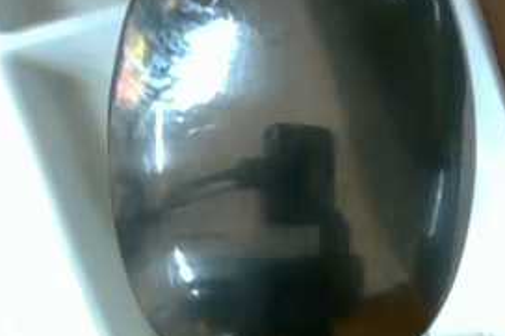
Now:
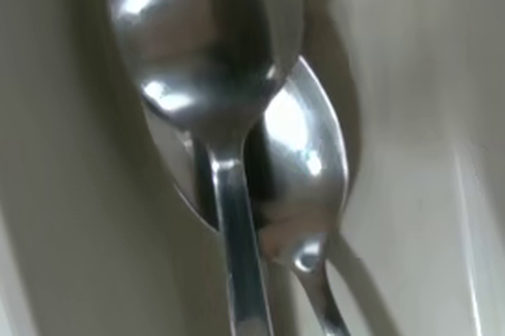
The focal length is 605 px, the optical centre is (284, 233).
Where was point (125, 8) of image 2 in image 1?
[98, 145]
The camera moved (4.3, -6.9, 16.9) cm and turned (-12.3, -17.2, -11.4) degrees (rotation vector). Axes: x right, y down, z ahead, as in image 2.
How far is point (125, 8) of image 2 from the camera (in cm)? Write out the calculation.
Same point in image 1: (98, 145)
Lens distortion: small
With the camera's turn undone = (98, 145) rotated by (12.3, 17.2, 11.4) degrees = (314, -6)
Parallax in x = 314 - 125 = 189 px
Pixels from centre = 314 - 284 = 30 px
Depth = (focal length * move right - pixels from centre * move ahead) / parallax = (605 * 4.3 - 30 * 16.9) / 189 = (2601.5 - 507) / 189 = 2094.5 / 189 = 11.1 cm
